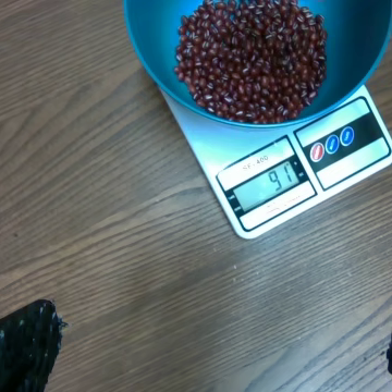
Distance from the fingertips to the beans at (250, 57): 8.7 inches.
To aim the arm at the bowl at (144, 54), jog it 2.1 inches to the left and 2.2 inches up.
